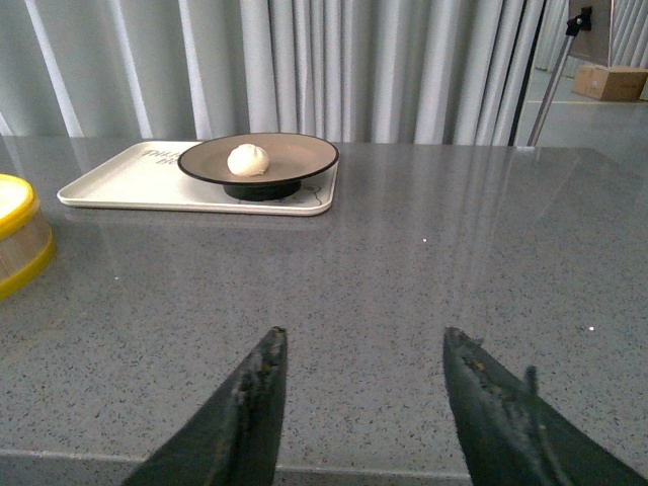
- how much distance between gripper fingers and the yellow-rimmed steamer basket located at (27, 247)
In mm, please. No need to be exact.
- It's 417 mm.
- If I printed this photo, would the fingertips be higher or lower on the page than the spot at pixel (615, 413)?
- In the photo, the fingertips appear higher than the spot at pixel (615, 413).
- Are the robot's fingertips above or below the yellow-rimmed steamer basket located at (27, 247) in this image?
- In the image, the robot's fingertips are below the yellow-rimmed steamer basket located at (27, 247).
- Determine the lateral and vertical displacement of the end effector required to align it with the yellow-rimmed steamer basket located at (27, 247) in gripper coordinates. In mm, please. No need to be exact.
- Move 299 mm to the left and 126 mm down.
